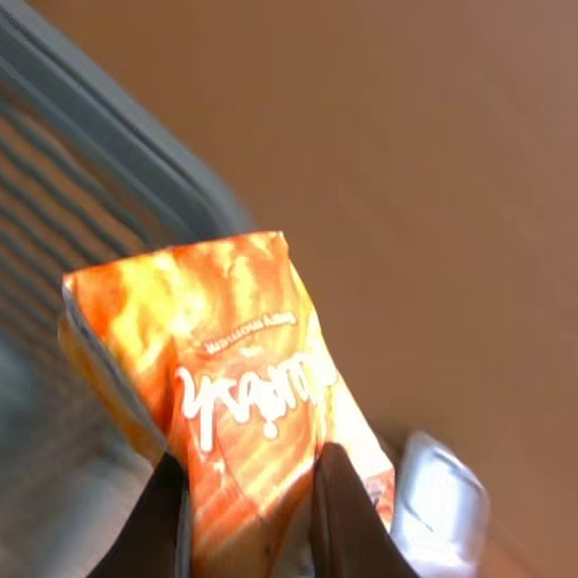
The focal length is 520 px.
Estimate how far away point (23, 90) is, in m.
0.299
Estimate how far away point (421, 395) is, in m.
0.636
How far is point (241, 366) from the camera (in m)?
0.090
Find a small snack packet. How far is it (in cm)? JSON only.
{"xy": [191, 334], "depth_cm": 9.1}
